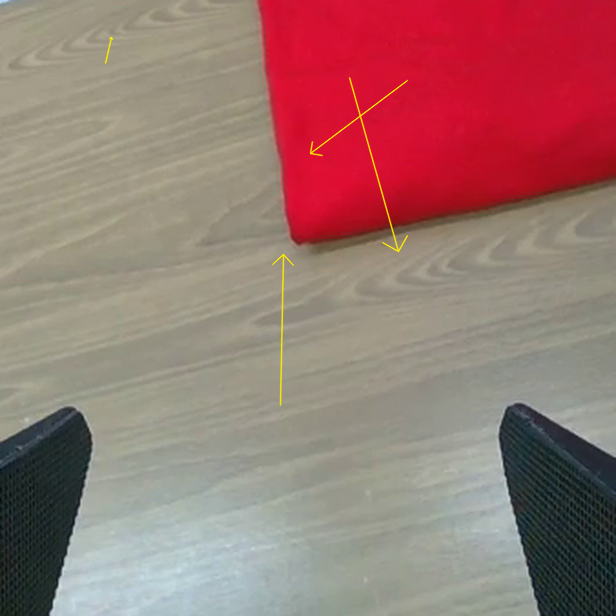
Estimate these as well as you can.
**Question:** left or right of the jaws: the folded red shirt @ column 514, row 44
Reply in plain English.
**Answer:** Should be right.

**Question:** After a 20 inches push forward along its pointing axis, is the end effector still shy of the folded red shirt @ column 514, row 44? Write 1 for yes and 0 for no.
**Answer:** 0

